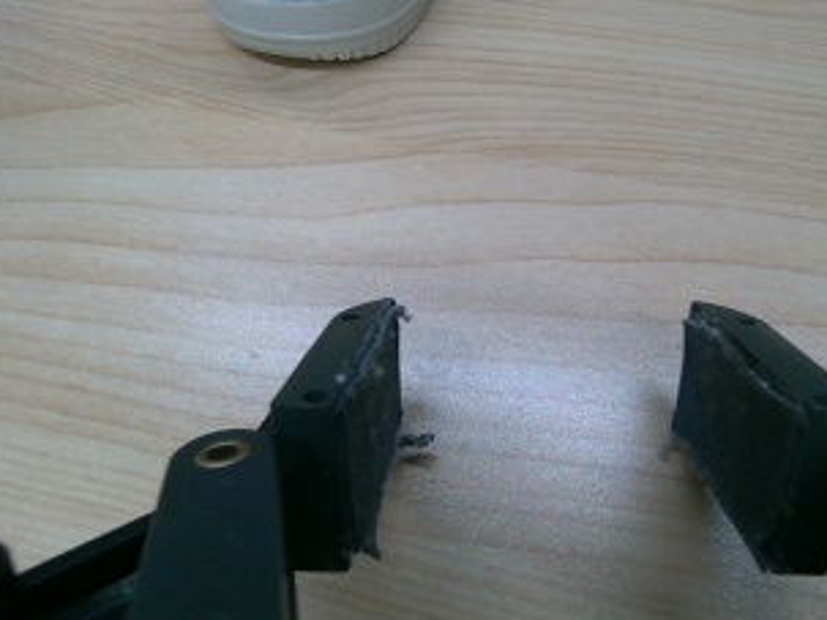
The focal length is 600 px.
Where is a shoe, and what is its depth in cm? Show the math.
Position in the image: (326, 31)
Opposite edges: (222, 30), (413, 30)
Size in the image = 413 - 222 = 191 px
Physical size ≈ 4.9 cm
Depth = focal length · physical size / size in the image = 600 · 4.9 / 191 = 15.4 cm
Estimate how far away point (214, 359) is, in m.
0.113
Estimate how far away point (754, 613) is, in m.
0.092
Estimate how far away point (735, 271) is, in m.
0.124
